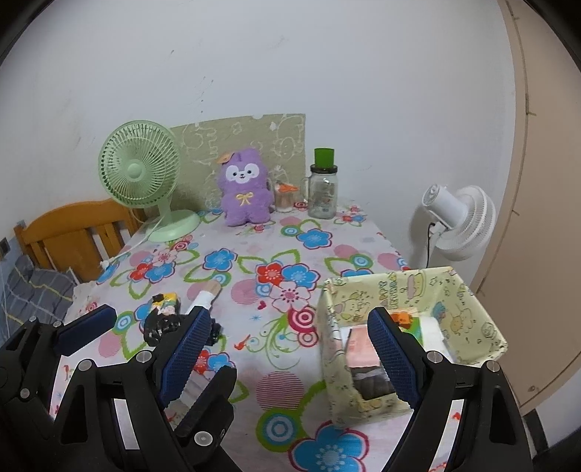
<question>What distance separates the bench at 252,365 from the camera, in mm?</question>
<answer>259</answer>
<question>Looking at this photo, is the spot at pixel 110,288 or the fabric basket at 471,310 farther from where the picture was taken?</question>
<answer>spot at pixel 110,288</answer>
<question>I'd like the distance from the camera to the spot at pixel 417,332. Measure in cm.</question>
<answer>22.4</answer>
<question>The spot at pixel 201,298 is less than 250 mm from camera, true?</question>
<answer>Nope</answer>
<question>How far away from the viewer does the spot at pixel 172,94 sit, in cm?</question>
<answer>52.0</answer>
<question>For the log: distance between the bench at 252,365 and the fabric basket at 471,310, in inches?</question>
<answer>11.5</answer>
